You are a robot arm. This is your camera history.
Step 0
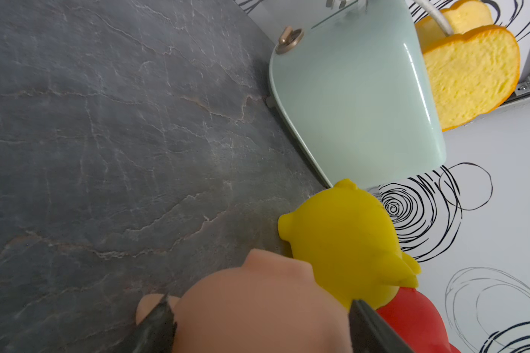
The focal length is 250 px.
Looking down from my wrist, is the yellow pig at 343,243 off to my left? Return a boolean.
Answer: False
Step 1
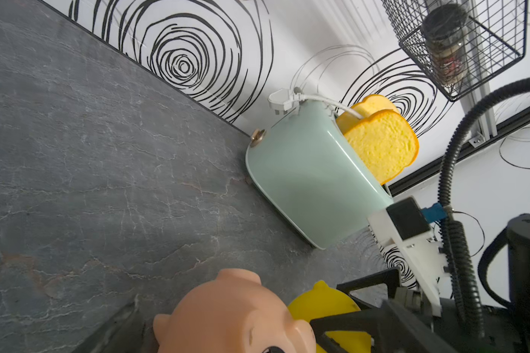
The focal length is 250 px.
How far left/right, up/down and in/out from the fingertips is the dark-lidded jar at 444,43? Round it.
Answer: Right 8 inches, up 3 inches, forward 10 inches
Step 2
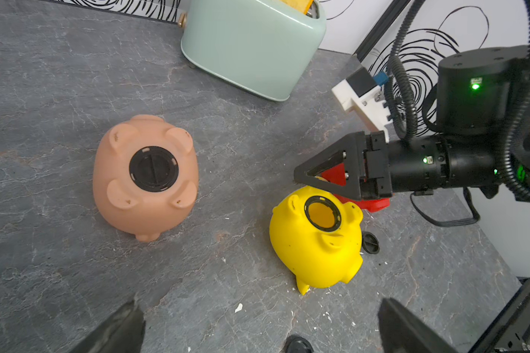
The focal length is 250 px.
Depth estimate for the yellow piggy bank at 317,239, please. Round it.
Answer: About 11 inches
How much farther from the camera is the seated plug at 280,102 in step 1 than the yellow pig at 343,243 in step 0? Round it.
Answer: 6 inches
